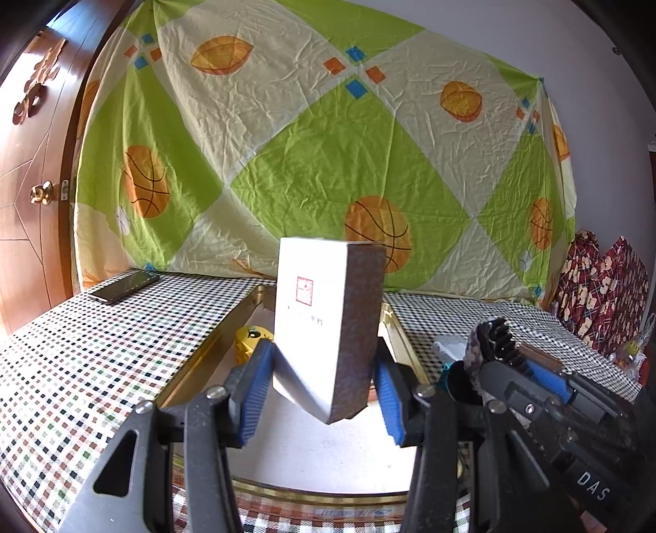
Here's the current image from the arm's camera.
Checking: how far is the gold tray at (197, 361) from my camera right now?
18.9 cm
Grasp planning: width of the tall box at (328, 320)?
4.4 cm
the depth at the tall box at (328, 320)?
8.9 cm
